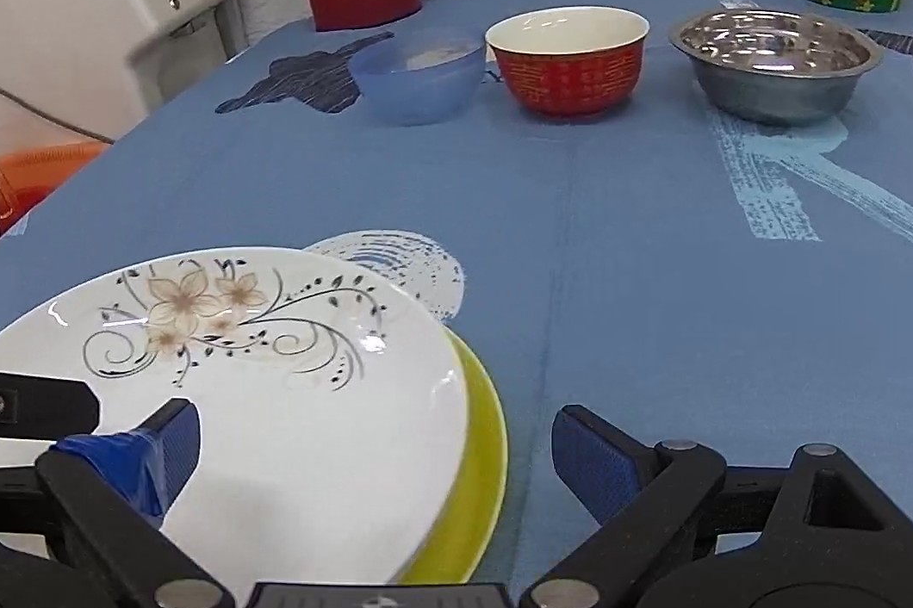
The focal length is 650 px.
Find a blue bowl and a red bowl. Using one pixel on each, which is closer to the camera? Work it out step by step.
Blue bowl: at (419, 77), depth ≈ 40.6 cm
Red bowl: at (572, 58), depth ≈ 34.8 cm
Compare the depths: 34.8 < 40.6
Answer: red bowl
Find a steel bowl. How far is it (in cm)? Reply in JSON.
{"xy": [792, 89], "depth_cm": 30.2}
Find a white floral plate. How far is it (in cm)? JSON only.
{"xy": [323, 384], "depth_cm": 21.2}
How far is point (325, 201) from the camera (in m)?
0.38
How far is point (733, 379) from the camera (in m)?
0.20
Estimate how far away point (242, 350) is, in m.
0.24
